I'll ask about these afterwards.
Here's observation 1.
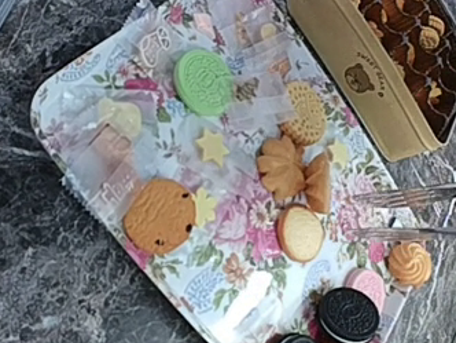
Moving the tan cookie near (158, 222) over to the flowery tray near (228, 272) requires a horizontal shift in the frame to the right.
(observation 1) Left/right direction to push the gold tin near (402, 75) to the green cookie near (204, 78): left.
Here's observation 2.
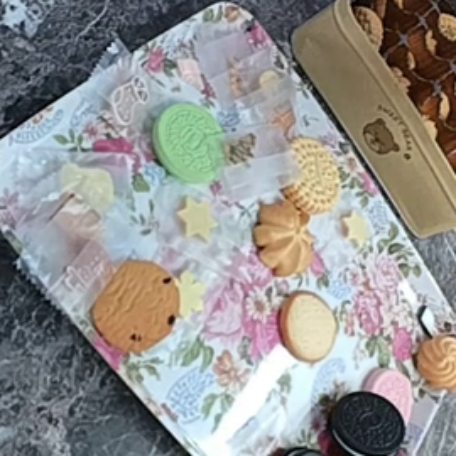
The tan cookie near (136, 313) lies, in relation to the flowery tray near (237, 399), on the left side of it in the image.
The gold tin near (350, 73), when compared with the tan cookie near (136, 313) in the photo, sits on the right.
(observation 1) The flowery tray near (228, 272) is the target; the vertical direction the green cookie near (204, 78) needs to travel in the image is down.
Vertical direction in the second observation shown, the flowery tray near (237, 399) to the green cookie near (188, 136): up.
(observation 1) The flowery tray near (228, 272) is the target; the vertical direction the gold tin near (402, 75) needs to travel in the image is down.
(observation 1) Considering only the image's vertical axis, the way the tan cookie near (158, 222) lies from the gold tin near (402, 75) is down.
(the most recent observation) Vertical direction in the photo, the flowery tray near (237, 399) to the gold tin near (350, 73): up.
